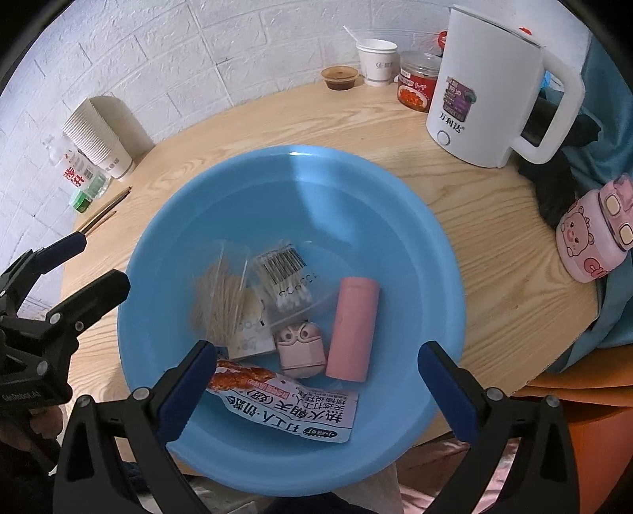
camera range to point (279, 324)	8 inches
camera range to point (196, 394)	3 inches
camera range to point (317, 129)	13 inches
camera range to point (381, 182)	6 inches
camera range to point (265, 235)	9 inches
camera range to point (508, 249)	8 inches
